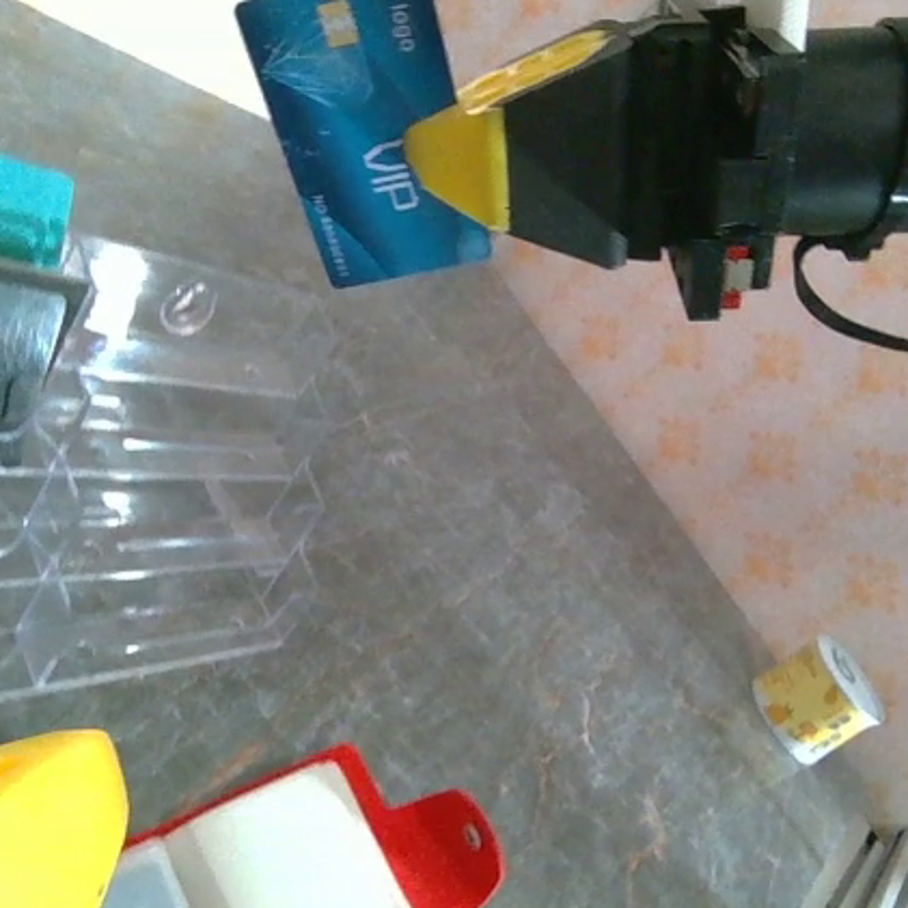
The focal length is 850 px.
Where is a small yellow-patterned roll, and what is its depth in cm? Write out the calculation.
Pixel: (818, 699)
Opposite edges: (770, 728), (861, 674)
Span in the image = sqrt((861 - 770)^2 + (728 - 674)^2) = 106 px
True span ≈ 8.4 cm
Distance from the camera = focal length * true span / span in the image = 850 * 8.4 / 106 = 67.4 cm
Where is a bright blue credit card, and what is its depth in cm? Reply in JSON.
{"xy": [363, 126], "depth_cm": 24.2}
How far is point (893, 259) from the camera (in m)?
0.750
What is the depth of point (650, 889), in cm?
40.7
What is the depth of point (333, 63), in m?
0.232
